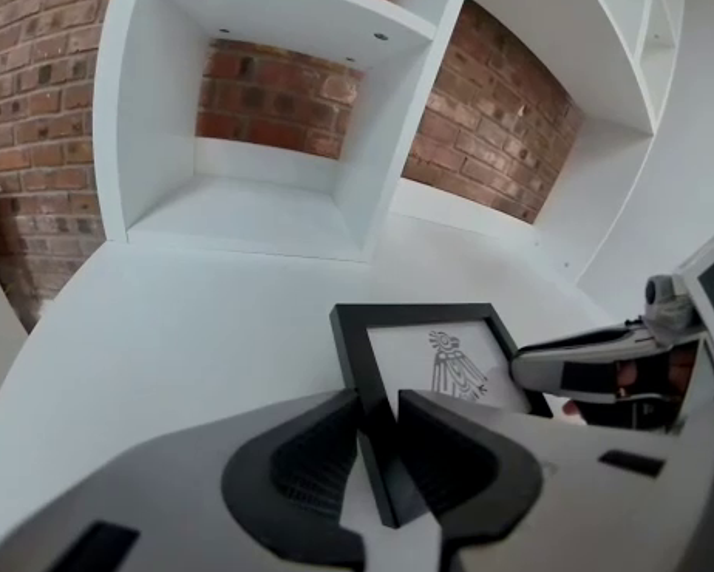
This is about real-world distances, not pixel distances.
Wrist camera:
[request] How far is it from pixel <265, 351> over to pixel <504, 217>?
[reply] 0.729 m
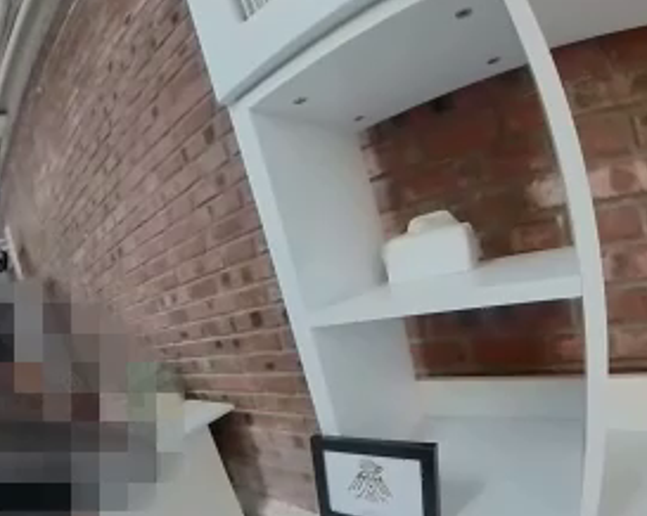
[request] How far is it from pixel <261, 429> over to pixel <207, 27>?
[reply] 0.962 m
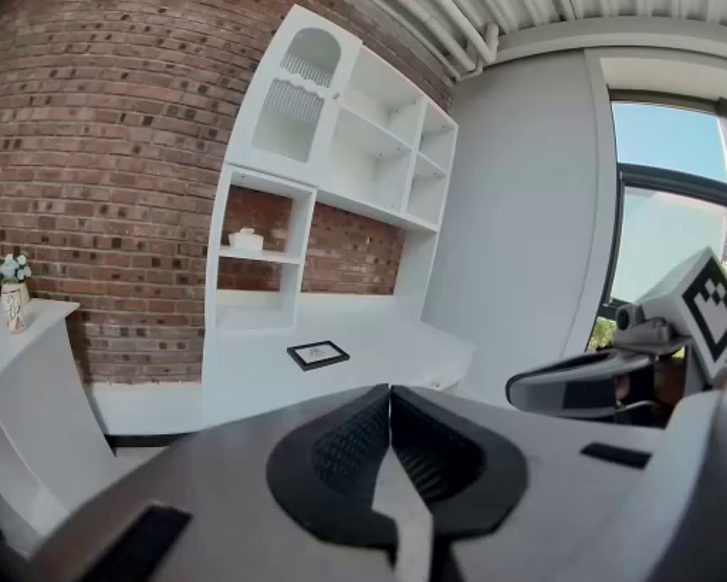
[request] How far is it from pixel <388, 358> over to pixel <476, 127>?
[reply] 1.689 m
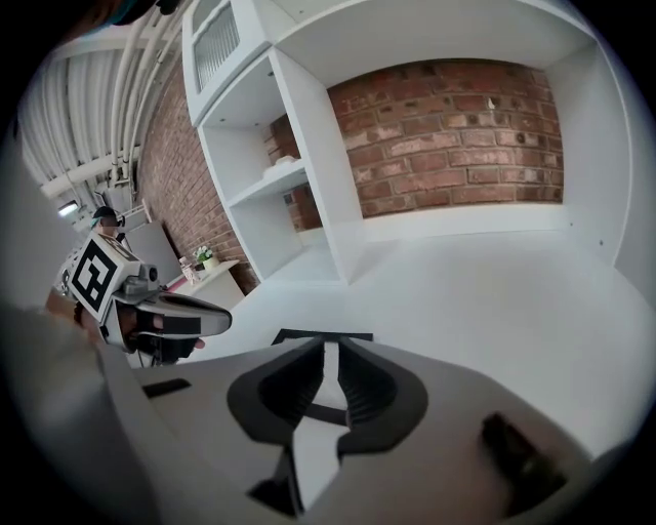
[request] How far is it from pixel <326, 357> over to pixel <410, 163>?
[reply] 0.552 m
